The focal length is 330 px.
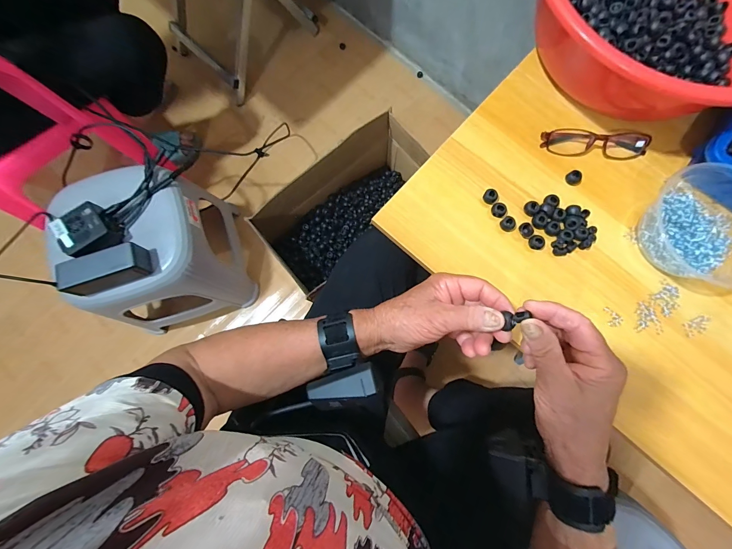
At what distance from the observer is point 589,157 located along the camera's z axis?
0.424 meters

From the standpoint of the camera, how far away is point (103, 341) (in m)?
0.915

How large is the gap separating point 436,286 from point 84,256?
0.596 meters

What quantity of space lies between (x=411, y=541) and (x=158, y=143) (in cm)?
91.4

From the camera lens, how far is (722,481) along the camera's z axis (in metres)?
0.353

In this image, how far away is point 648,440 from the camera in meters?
0.355

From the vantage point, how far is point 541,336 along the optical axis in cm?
26.6

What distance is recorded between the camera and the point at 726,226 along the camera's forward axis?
0.391 meters

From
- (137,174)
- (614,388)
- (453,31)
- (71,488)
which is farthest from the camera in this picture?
(453,31)

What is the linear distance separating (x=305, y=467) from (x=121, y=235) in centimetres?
55.3

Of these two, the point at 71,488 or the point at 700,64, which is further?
the point at 700,64

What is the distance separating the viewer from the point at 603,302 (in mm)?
389

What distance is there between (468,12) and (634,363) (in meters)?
0.840

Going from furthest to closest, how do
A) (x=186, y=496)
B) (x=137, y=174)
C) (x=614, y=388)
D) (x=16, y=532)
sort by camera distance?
(x=137, y=174) > (x=614, y=388) > (x=186, y=496) > (x=16, y=532)

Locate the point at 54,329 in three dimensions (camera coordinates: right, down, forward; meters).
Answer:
(-0.842, 0.149, 0.884)

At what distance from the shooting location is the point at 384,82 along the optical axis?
0.987 m

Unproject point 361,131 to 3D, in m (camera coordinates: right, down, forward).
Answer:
(-0.008, -0.283, 0.645)

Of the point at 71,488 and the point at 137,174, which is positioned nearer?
the point at 71,488

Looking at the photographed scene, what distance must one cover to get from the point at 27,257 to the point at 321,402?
0.842 m

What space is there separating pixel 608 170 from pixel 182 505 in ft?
1.805

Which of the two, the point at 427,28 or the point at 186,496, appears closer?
the point at 186,496

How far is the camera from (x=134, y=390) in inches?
9.80

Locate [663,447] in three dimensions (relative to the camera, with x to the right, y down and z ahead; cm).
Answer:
(32.2, 18.7, 35.5)
